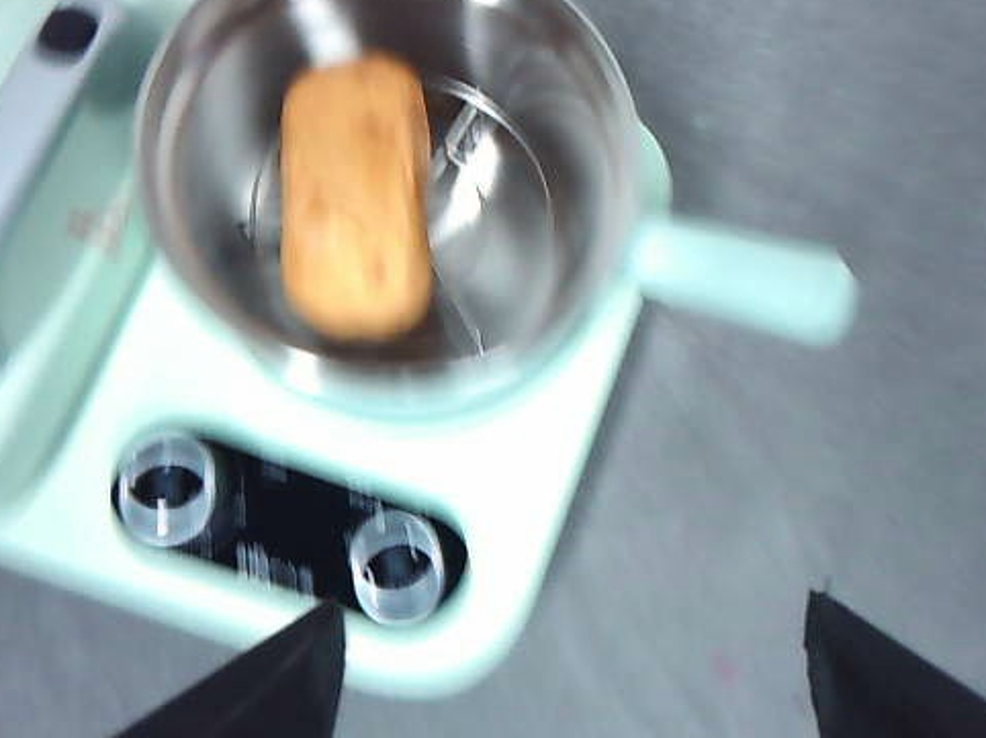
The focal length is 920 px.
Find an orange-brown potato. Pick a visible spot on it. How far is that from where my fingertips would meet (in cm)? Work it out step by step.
Where the fingertips would meet: pixel (582, 629), depth ≈ 12.3 cm
Orange-brown potato: pixel (356, 144), depth ≈ 28.5 cm
Forward = object depth - fingertip depth = 28.5 - 12.3 = 16.2 cm
Right of the fingertips ≈ -6.8 cm
Down from the fingertips ≈ -11.1 cm
Distance = sqrt(forward^2 + right^2 + down^2) = sqrt(16.2^2 + (-6.8)^2 + (-11.1)^2) = 20.8 cm
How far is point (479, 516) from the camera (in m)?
0.35
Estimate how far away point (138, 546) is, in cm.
33.8
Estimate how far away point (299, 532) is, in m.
0.34
